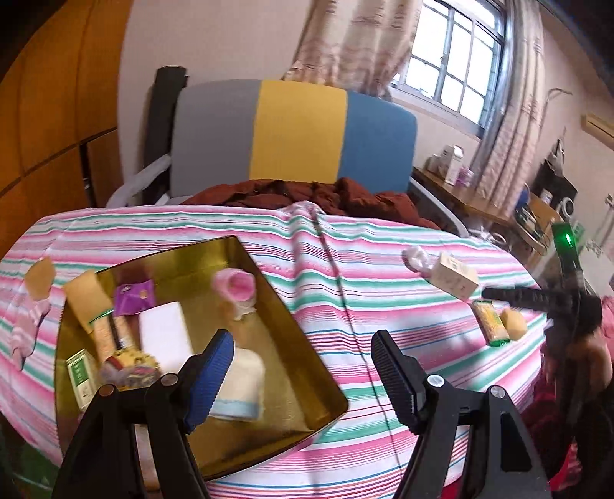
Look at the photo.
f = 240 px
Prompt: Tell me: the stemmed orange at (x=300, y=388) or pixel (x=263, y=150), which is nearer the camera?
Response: not in frame

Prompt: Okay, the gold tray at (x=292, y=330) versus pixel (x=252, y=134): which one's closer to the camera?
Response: the gold tray at (x=292, y=330)

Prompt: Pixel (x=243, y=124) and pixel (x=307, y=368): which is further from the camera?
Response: pixel (x=243, y=124)

